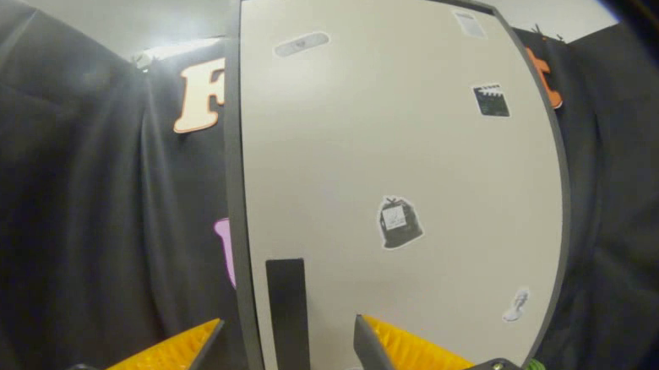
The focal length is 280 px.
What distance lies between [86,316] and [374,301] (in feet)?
2.316

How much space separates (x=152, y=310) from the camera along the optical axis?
61.1 cm

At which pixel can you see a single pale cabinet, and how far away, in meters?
[387, 151], 0.249 meters

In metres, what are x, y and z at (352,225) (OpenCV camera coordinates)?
(0.021, 0.040, 0.241)

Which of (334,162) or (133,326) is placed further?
(133,326)

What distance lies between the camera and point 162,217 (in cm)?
70.9

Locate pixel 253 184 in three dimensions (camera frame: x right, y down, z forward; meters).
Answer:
(-0.068, -0.001, 0.242)

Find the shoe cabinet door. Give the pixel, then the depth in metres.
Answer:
(395, 219), 0.242 metres

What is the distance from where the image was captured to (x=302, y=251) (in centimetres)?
23.7

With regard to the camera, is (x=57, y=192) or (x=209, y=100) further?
(x=209, y=100)

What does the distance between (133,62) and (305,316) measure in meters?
1.196

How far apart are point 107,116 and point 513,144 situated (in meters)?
0.998

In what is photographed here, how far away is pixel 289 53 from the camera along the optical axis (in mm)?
258

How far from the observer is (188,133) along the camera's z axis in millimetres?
798

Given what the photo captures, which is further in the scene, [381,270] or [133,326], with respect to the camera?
[133,326]

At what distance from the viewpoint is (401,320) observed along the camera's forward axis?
23.2 cm

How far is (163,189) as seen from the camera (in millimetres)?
734

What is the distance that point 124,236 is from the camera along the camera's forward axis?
61.5cm

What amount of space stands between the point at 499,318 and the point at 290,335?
234 mm
